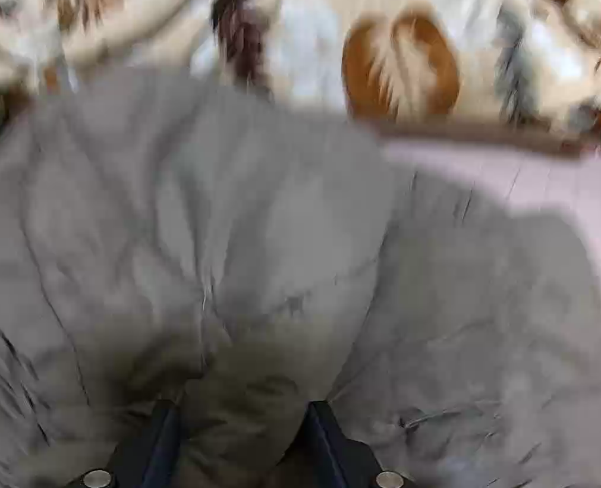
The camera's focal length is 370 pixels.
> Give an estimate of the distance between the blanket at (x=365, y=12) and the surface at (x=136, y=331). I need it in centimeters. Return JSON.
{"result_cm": 33.2}
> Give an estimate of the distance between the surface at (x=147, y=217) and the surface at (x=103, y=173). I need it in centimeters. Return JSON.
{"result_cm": 3.4}
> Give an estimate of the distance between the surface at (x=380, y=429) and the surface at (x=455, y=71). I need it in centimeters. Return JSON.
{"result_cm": 31.2}
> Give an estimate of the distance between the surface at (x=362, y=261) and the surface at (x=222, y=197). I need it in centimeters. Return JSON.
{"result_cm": 5.8}
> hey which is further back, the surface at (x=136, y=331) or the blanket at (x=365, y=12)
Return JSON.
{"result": "blanket at (x=365, y=12)"}
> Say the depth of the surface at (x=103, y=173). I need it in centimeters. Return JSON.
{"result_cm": 14.4}
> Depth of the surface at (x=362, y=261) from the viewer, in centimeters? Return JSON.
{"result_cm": 12.7}
